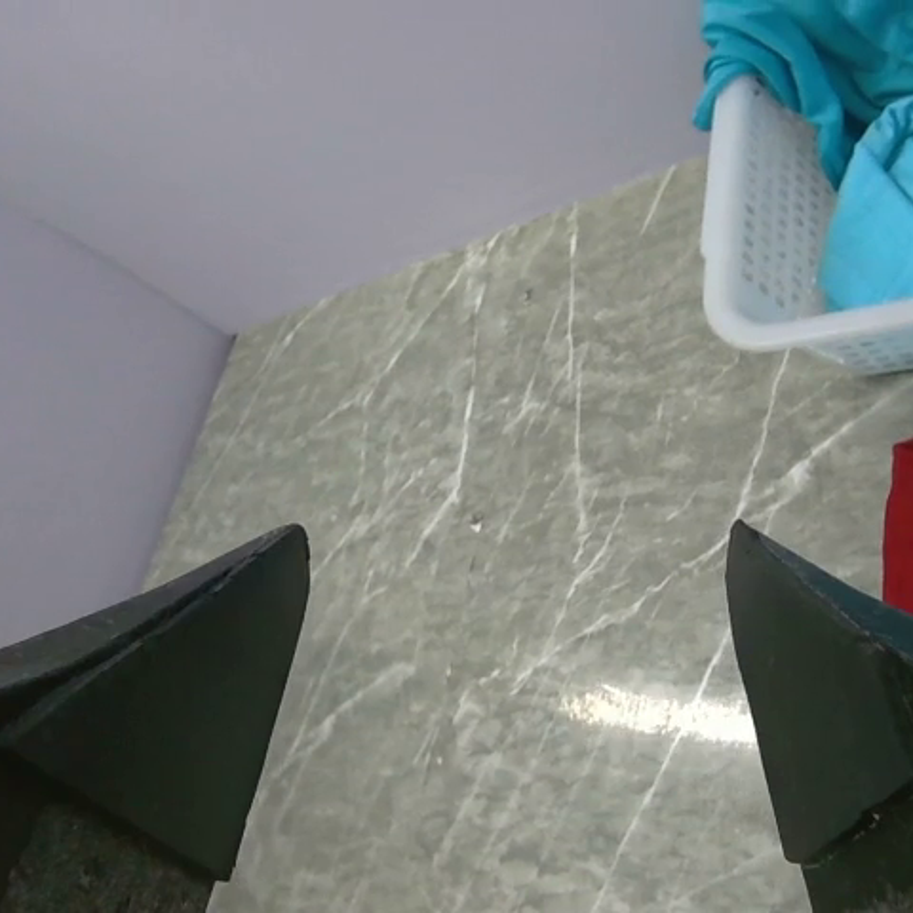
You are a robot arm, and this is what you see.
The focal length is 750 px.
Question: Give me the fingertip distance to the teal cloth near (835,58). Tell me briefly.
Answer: Around 40.8 cm to the teal cloth near (835,58).

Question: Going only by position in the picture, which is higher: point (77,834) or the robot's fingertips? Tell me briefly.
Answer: The robot's fingertips are higher in the picture.

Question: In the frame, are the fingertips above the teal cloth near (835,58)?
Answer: No.

